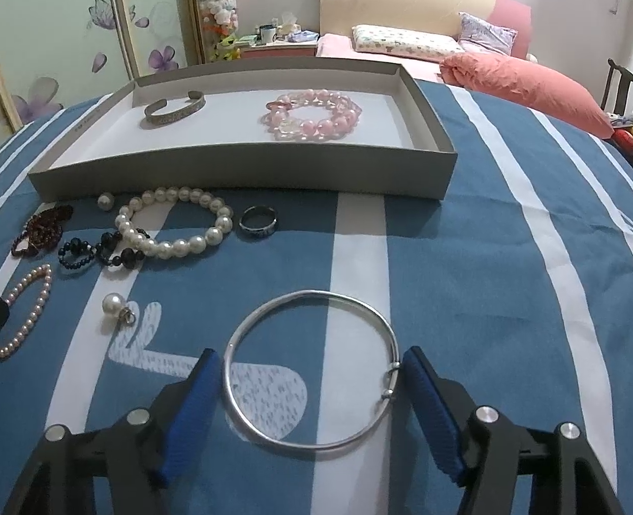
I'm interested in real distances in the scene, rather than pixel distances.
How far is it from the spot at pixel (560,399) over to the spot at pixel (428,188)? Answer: Approximately 5.4in.
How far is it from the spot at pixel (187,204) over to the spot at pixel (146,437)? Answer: Approximately 5.8in.
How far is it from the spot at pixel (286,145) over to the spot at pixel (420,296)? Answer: Approximately 4.0in.
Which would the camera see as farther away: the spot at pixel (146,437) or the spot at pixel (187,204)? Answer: The spot at pixel (187,204).
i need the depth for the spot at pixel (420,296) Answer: Approximately 5.5in.
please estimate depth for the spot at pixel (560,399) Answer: Approximately 4.0in.
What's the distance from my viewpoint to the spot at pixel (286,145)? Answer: Approximately 6.3in.
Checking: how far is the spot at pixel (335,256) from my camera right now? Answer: Approximately 6.1in.
